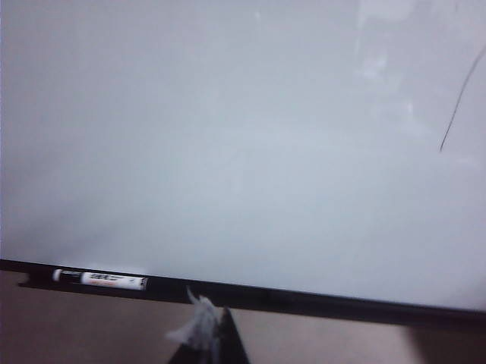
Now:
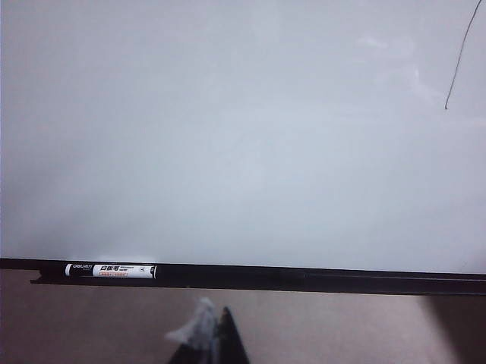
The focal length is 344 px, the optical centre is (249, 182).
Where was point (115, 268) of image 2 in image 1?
[105, 277]
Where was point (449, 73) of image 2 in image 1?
[447, 115]
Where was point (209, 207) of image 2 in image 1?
[205, 223]
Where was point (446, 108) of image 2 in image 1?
[441, 147]
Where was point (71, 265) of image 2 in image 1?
[60, 271]
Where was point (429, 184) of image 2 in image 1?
[420, 218]
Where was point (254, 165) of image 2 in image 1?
[253, 186]
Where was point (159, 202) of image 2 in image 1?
[155, 214]
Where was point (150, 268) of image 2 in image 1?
[141, 279]
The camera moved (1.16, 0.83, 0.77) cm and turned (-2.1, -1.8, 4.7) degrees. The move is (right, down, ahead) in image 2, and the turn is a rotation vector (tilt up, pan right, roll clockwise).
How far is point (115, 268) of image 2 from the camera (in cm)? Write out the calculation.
Match in image 1: (105, 277)
Lens distortion: small
Without the rotation = (105, 277) rotated by (2.1, 1.8, -4.7) degrees = (126, 273)
Disparity in x = 126 - 115 = 11 px
Pixels from centre = 126 - 249 = -123 px
Depth = (focal length * move right - pixels from centre * move ahead) / disparity = (344 * 1.16 - (-123) * 0.77) / 11 = (399.04 - (-94.71)) / 11 = 493.75 / 11 = 44.9 cm
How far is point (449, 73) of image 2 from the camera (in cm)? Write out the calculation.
Match in image 1: (447, 115)
Lens distortion: small
Without the rotation = (447, 115) rotated by (2.1, 1.8, -4.7) degrees = (457, 83)
Disparity in y = 83 - 73 = 10 px
Pixels from centre = 83 - 182 = -99 px
Depth = (focal length * move down - pixels from centre * move ahead) / disparity = (344 * 0.83 - (-99) * 0.77) / 10 = (285.52 - (-76.23)) / 10 = 361.75 / 10 = 36.2 cm
